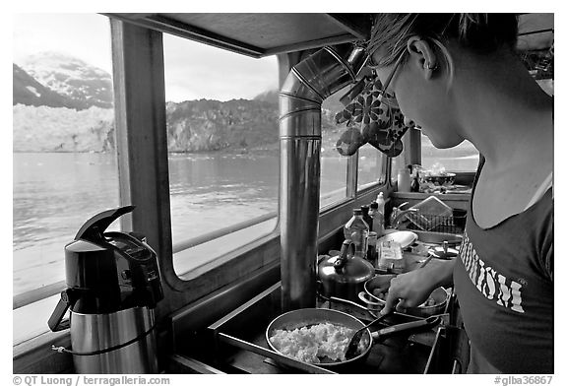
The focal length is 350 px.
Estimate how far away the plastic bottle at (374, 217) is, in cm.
219.7
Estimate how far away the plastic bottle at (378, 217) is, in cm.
224.6
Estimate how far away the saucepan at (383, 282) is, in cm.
127.6
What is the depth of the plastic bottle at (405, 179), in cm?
373.0
